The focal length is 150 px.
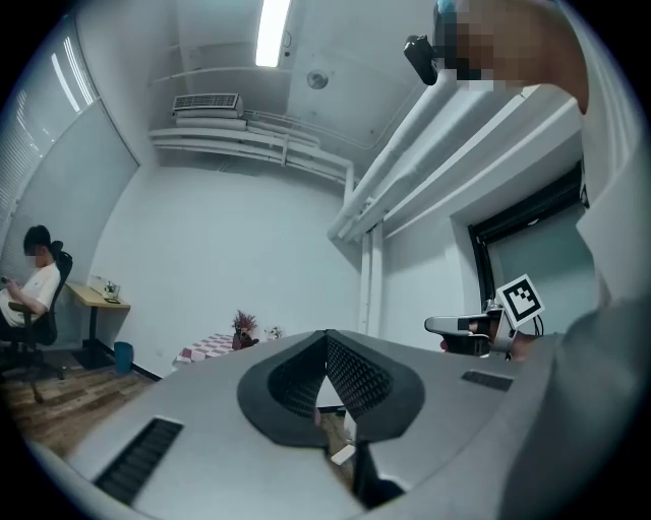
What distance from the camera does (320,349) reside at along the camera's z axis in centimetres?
9.6

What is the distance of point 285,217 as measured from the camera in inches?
68.16

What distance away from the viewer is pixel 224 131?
4.037 feet

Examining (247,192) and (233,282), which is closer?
(233,282)

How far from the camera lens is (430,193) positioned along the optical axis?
1.020 m

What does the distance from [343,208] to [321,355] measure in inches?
54.17

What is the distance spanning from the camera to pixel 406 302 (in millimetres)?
1129

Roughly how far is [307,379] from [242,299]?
59.61 inches

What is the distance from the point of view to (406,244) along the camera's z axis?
1293 mm

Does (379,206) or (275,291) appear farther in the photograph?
(275,291)

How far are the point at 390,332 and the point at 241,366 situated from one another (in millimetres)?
1403

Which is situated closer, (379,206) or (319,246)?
(379,206)

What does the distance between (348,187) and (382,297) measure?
1149 mm

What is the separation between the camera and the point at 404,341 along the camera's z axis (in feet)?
3.344

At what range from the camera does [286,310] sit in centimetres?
144.0

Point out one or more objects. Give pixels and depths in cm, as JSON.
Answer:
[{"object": "red-and-white checked cloth", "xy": [202, 349], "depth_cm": 73.9}]

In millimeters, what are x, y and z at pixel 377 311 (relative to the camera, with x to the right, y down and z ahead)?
(435, 430, 1163)

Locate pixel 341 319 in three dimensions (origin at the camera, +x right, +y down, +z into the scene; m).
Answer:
(0.186, 0.659, 1.571)
